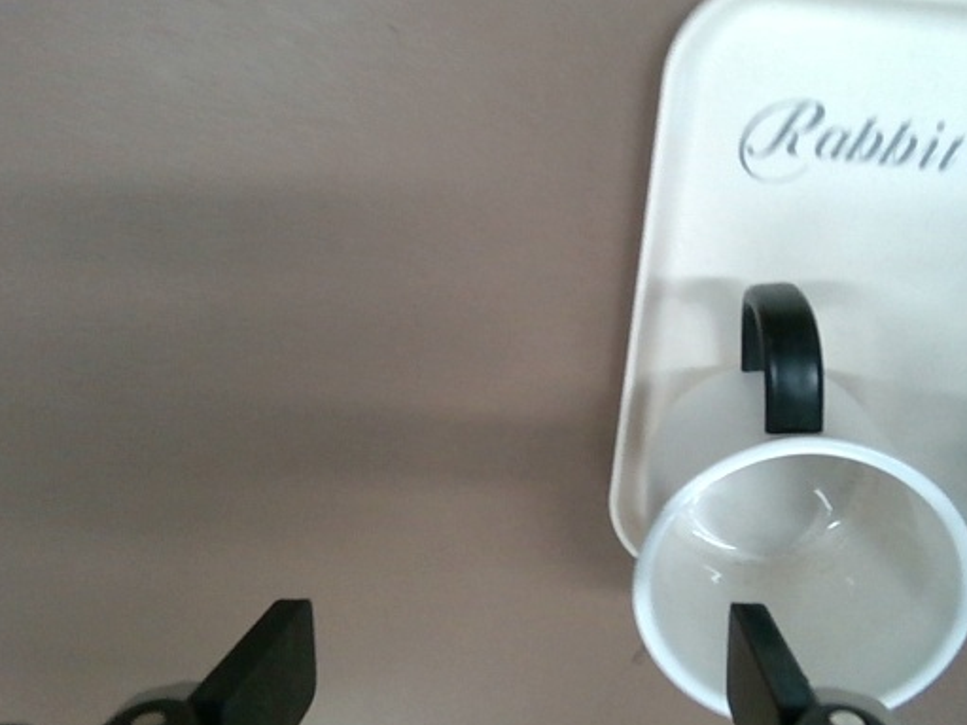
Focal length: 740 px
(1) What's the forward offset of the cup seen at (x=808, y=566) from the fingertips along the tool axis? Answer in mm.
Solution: 124
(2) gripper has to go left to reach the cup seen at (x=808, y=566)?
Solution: No.
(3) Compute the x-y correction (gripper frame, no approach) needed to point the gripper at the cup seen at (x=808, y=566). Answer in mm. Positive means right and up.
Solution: 106, -28
